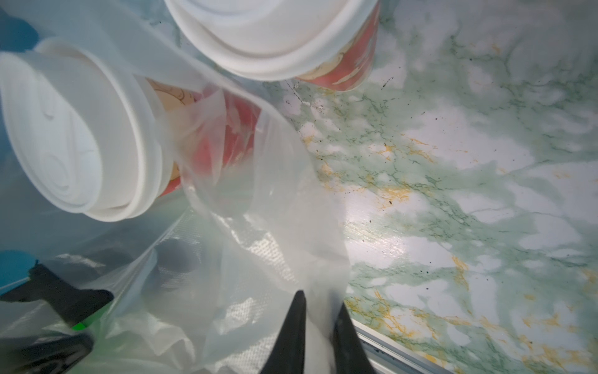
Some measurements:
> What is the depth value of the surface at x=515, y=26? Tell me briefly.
The surface at x=515, y=26 sits about 0.174 m away.
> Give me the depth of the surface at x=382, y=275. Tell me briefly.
Depth: 0.258 m.
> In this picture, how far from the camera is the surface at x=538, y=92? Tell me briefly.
0.180 m or so.
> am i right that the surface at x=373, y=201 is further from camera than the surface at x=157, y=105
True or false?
True
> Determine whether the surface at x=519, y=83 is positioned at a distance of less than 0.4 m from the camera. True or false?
True
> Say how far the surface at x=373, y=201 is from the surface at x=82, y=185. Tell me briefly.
Looks like 0.232 m.
